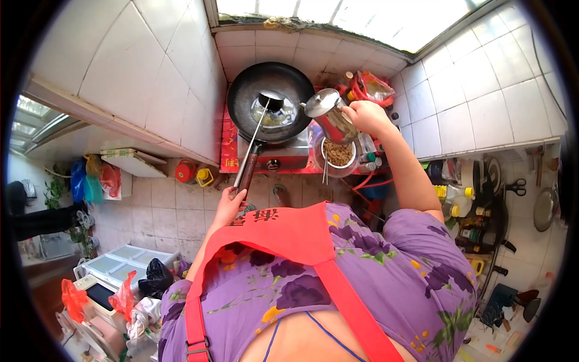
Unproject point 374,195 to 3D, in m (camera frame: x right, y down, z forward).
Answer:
(0.668, 0.136, 1.363)

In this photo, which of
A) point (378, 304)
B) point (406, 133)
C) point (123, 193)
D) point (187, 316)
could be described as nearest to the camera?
point (378, 304)

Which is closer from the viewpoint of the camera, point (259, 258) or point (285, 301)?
point (285, 301)

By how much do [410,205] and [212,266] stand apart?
383 millimetres

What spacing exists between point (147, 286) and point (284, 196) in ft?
3.627

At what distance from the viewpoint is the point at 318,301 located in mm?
169

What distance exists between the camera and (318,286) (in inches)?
7.31

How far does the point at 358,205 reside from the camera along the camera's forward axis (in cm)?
146.8

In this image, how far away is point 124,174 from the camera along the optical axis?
3.796ft

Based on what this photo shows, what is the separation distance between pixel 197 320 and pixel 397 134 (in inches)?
18.43

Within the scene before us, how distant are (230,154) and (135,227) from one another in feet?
4.340

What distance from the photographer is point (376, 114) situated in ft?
1.163

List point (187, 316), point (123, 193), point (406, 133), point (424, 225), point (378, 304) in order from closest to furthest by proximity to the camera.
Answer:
point (378, 304) → point (187, 316) → point (424, 225) → point (406, 133) → point (123, 193)

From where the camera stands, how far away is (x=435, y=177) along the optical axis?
1.842ft

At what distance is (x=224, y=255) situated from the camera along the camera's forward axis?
0.807ft

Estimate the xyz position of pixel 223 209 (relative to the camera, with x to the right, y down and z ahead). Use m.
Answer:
(-0.184, 0.086, 0.482)

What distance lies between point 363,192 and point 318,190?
0.359m

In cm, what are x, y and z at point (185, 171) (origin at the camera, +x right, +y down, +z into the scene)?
(-65.3, -4.1, 102.5)

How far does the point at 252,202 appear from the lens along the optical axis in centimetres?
135.7

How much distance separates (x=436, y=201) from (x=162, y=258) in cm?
150.5

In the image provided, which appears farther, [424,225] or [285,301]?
[424,225]

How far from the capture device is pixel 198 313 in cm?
17.1
